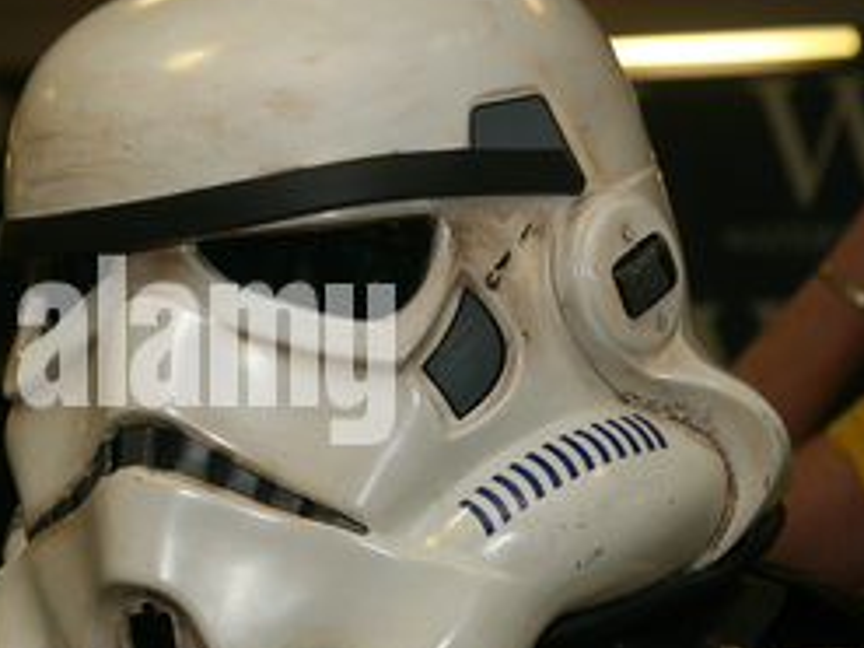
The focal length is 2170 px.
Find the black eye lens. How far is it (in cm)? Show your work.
Pixel: (334, 264)
Endpoints: (201, 257), (428, 264)
Apparent span = √((428 - 201)² + (264 - 257)²) = 227 px
Actual span ≈ 8.9 cm
Depth = focal length × actual span / apparent span = 2170 × 8.9 / 227 = 85.1 cm
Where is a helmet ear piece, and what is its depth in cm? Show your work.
Pixel: (620, 278)
Endpoints: (610, 194), (627, 359)
Apparent span = √((627 - 610)² + (359 - 194)²) = 166 px
Actual span ≈ 6.6 cm
Depth = focal length × actual span / apparent span = 2170 × 6.6 / 166 = 86.3 cm
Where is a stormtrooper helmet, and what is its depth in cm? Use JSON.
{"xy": [341, 362], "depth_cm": 84.0}
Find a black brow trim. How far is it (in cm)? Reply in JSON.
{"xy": [292, 201], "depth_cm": 83.5}
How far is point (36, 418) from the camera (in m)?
0.91
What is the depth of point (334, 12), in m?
0.86
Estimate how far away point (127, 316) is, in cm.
85.2
